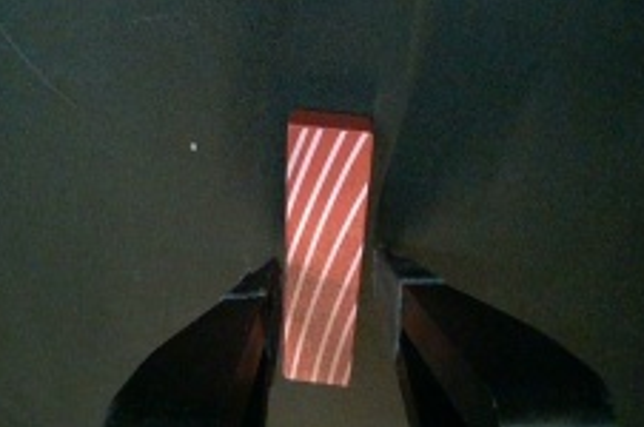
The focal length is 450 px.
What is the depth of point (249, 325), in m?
0.103
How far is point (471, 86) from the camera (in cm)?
12.1
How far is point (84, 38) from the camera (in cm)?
13.1
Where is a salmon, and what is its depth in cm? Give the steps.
Pixel: (331, 203)
Edges: (287, 248), (364, 249)
Size in the image = sqrt((364 - 287)^2 + (249 - 248)^2) = 77 px
Actual size: about 2.2 cm
Depth = focal length * actual size / size in the image = 450 * 2.2 / 77 = 12.9 cm
